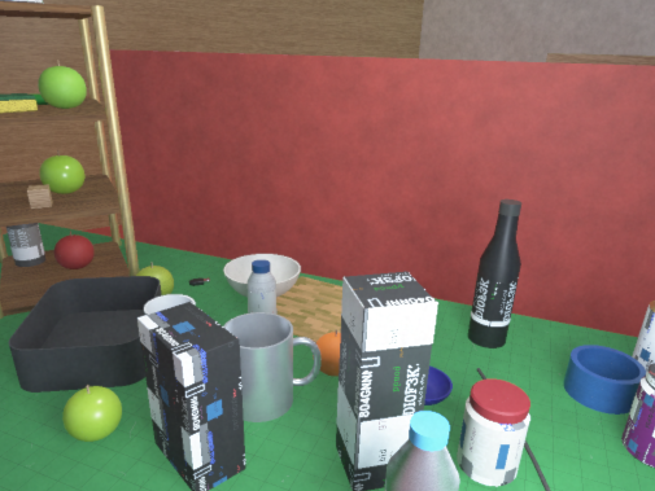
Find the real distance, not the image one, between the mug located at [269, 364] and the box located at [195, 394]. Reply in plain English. Straight-line distance, the mug located at [269, 364] to the box located at [195, 394]: 5.3 inches.
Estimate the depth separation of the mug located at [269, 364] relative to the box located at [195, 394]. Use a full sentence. In this image, the mug located at [269, 364] is behind the box located at [195, 394] by roughly 4.9 inches.
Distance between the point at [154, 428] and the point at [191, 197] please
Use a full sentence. The direct distance between the point at [154, 428] and the point at [191, 197] works out to 40.5 inches.
